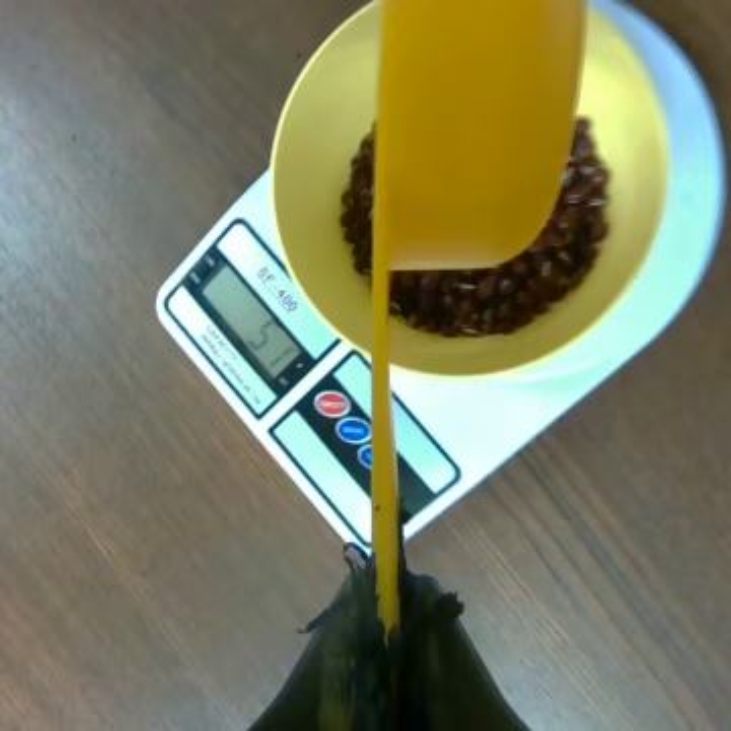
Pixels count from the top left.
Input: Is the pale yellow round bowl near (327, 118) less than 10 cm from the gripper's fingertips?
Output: No
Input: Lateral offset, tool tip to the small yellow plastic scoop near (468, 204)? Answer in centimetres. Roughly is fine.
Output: 1 cm to the right
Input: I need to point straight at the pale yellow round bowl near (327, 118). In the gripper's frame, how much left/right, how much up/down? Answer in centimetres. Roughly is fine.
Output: 3 cm to the left, 5 cm up
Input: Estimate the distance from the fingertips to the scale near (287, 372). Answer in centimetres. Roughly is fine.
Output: About 19 cm
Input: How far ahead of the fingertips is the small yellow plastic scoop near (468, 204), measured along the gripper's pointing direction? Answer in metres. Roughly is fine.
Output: About 0.03 m
